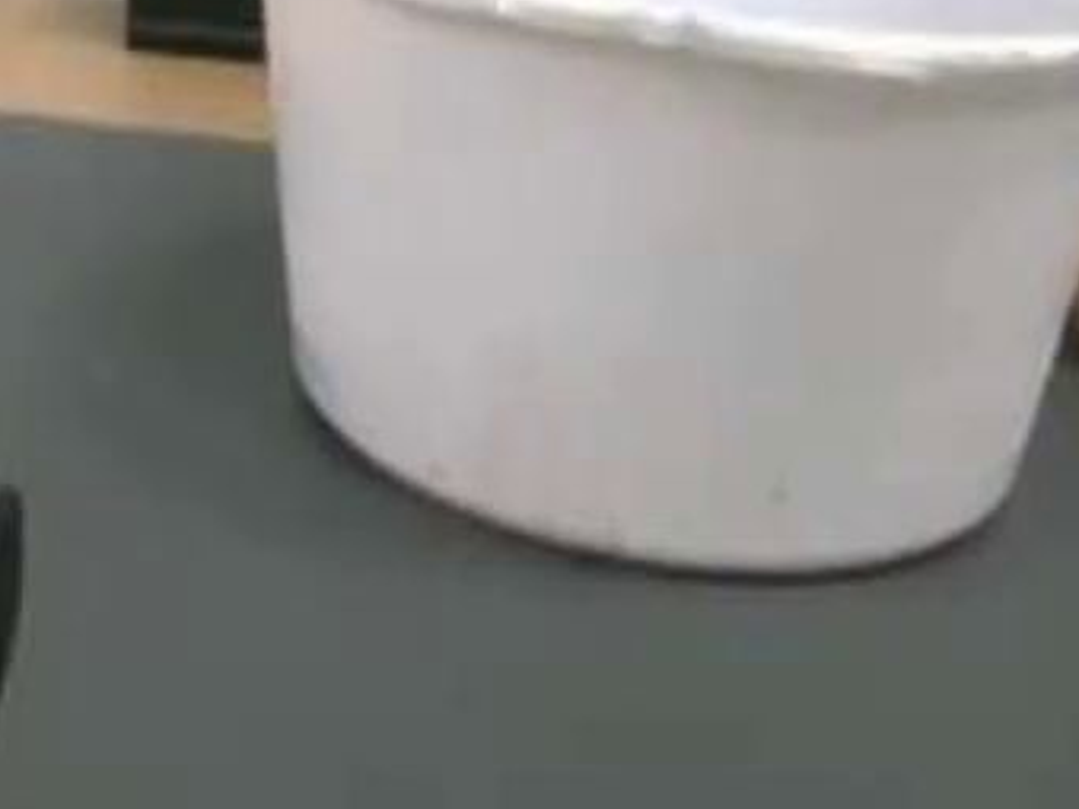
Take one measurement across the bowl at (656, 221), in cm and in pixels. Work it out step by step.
Actual size ≈ 18.0 cm
Edges: (276, 155), (1070, 293)
Size in pixels = √((1070 - 276)² + (293 - 155)²) = 806 px
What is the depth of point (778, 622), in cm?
33.9
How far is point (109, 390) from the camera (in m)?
0.393
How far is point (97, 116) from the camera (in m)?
0.618
